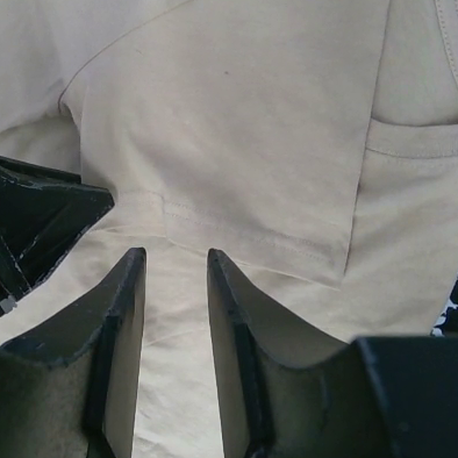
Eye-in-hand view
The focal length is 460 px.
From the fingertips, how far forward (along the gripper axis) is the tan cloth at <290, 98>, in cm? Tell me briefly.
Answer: Approximately 12.8 centimeters.
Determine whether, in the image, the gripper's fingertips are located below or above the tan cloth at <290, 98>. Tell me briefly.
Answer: In the image, the gripper's fingertips are below the tan cloth at <290, 98>.
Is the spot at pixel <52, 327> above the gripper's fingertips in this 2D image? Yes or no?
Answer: No.
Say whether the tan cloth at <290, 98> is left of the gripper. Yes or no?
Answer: No
